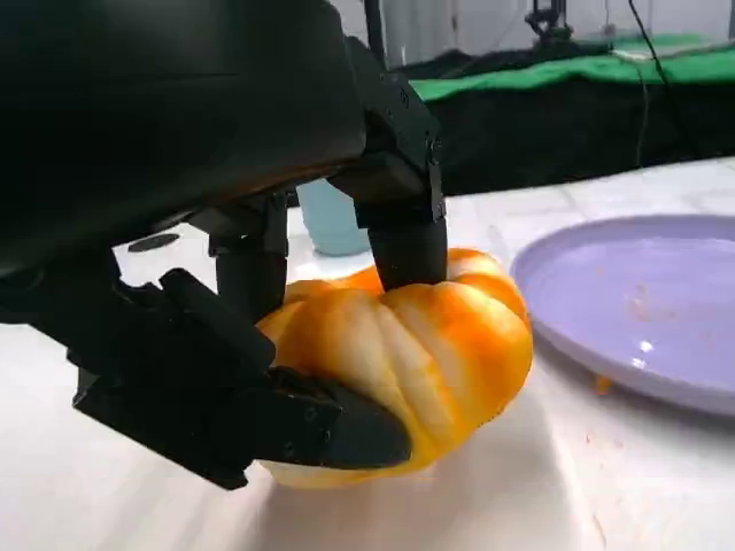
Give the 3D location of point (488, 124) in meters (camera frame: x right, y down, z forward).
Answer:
(0.206, -0.275, 0.807)

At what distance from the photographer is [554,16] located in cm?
129.4

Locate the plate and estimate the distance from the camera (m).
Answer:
(642, 302), 0.259 m

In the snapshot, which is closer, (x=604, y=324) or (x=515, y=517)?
(x=515, y=517)

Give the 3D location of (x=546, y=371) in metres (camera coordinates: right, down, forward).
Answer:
(0.086, 0.047, 0.224)

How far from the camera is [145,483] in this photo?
0.189 m

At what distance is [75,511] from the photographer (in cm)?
18.1

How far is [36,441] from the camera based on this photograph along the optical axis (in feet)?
0.738

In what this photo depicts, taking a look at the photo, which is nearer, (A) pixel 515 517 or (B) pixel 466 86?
(A) pixel 515 517

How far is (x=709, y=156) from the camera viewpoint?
0.761 meters

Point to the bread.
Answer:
(414, 344)

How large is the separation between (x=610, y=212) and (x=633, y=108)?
45.9 cm

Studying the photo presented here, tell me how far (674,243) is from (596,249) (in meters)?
0.052

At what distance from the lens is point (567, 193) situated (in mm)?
489

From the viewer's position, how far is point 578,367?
22.3cm

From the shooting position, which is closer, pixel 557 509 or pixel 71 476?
pixel 557 509

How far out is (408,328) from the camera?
0.433 ft

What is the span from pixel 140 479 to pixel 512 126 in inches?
30.96

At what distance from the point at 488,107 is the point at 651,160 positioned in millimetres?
297
